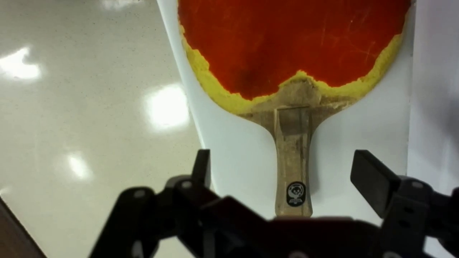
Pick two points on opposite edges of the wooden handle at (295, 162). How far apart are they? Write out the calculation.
Real size ≈ 2.3 cm
Edge pixels: (277, 162), (307, 162)
Apparent size = 307 - 277 = 30 px
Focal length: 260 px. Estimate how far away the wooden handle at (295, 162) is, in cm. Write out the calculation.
Depth = focal length · real size / apparent size = 260 · 2.3 / 30 = 19.9 cm
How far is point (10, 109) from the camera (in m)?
1.164
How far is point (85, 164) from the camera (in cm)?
127.4
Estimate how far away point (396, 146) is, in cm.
21.6
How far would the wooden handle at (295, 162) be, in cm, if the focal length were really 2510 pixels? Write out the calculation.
Depth = focal length · real size / apparent size = 2510 · 2.3 / 30 = 192.4 cm
